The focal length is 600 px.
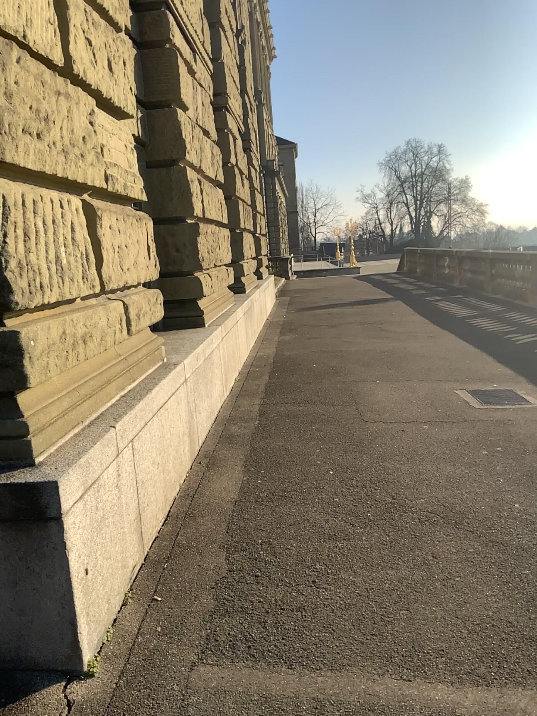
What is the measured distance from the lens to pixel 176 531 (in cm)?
313

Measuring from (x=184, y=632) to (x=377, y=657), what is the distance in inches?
29.0

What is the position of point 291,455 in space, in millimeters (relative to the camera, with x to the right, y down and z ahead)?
(167, 747, 4207)

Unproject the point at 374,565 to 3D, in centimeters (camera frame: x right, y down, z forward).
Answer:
(49, 99, 274)

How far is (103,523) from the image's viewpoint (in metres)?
2.33

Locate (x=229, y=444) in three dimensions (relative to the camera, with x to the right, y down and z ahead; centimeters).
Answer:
(-29, 72, 453)

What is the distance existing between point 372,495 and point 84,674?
6.28 feet

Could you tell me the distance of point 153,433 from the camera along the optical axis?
10.2 feet

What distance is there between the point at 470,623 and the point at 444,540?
647 mm

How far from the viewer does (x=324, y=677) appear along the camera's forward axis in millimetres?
2049

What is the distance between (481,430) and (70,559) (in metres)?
3.38

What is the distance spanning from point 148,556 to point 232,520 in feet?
1.71

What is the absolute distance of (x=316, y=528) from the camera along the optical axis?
312 cm

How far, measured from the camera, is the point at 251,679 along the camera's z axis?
6.68 feet

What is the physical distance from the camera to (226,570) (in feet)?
9.01

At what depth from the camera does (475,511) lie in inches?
126

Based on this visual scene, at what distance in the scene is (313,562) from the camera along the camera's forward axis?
2.79 m
